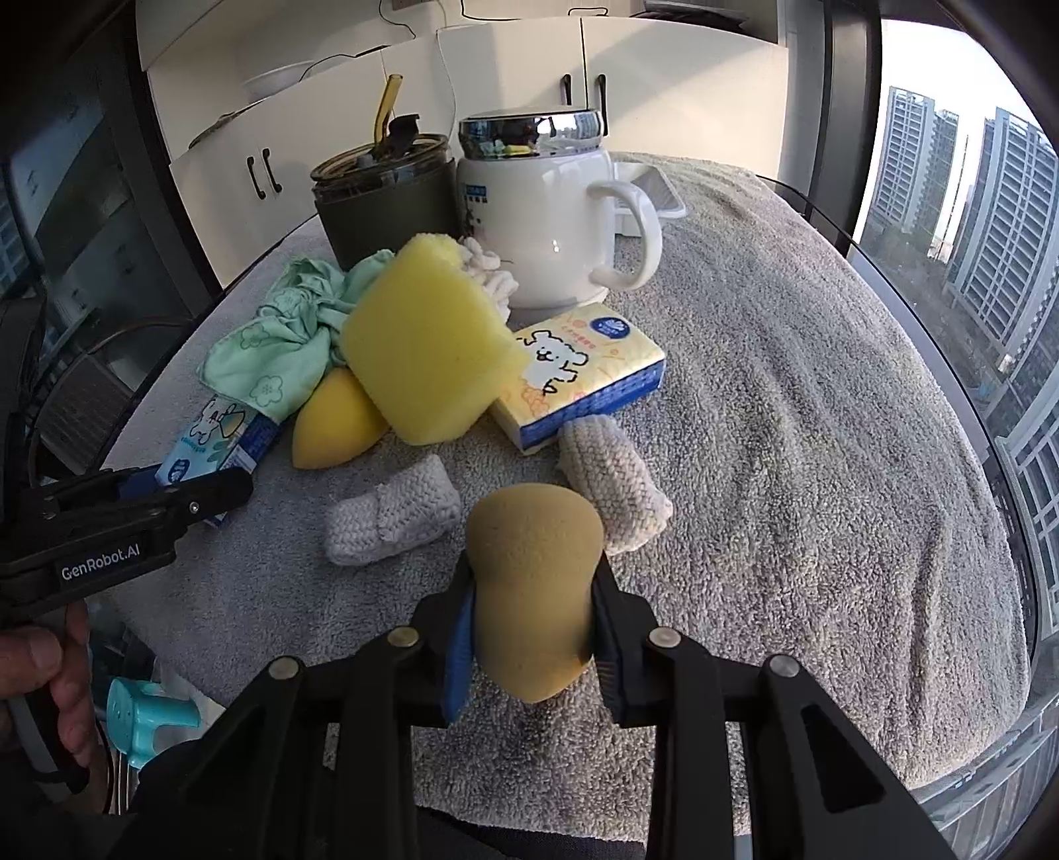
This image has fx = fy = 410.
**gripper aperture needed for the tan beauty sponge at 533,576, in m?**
Around 0.028 m across.

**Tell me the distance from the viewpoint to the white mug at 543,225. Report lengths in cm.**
It's about 17.6 cm away.

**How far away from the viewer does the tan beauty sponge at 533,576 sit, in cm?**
Roughly 9.1 cm from the viewpoint.

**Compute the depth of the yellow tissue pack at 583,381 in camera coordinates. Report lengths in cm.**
Roughly 15.7 cm from the viewpoint.

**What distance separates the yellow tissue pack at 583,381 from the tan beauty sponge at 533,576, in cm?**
Estimated: 8.9 cm.

